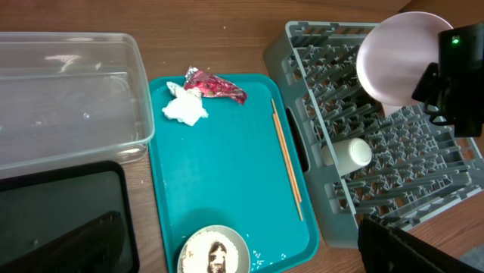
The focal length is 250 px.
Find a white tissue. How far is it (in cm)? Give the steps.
Position in the image: (184, 109)
Endpoints: (181, 122), (189, 88)
Apparent size = √((189 - 181)² + (122 - 88)²) = 35 px
Actual size ≈ 6.8 cm
Distance = focal length · actual size / apparent size = 250 · 6.8 / 35 = 48.6 cm
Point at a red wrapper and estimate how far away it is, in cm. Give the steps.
Position in the image: (215, 87)
Endpoints: (185, 76), (245, 100)
Apparent size = √((245 - 185)² + (100 - 76)²) = 65 px
Actual size ≈ 13.5 cm
Distance = focal length · actual size / apparent size = 250 · 13.5 / 65 = 51.9 cm
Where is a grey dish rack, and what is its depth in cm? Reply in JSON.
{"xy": [422, 174], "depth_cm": 67.8}
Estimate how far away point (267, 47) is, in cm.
59.7
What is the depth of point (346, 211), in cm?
46.7
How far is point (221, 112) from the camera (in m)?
0.525
